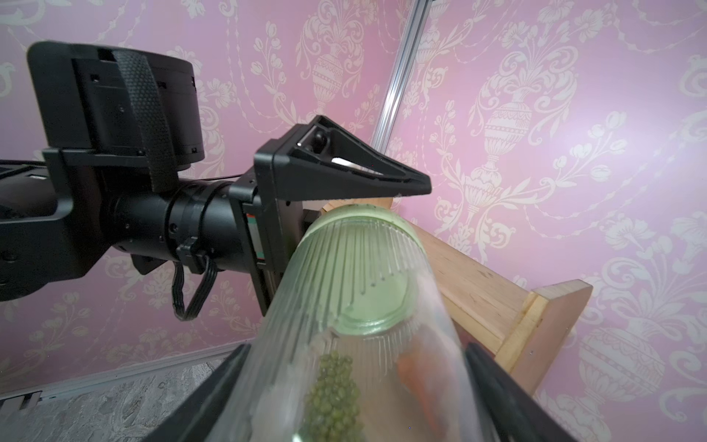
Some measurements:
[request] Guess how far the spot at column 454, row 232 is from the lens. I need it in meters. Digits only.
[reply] 0.559
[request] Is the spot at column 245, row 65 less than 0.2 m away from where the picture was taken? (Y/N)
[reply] N
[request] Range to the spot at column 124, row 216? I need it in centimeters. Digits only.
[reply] 15.5
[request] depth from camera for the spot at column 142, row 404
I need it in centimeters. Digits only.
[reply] 47.0
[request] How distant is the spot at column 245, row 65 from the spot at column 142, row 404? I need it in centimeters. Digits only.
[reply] 64.2
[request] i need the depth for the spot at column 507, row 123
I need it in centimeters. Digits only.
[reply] 49.0
